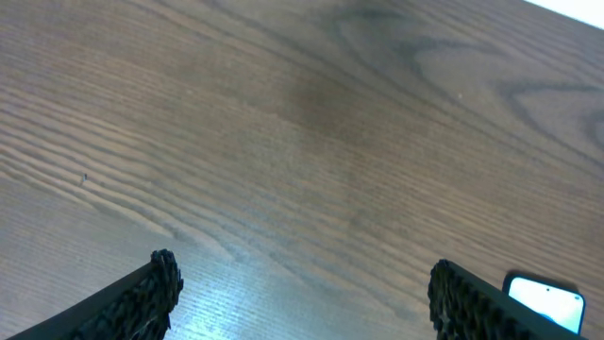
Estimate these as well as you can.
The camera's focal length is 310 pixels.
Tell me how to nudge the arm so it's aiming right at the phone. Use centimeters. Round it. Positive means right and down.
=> +24, +16
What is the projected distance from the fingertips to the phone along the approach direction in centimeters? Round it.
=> 13
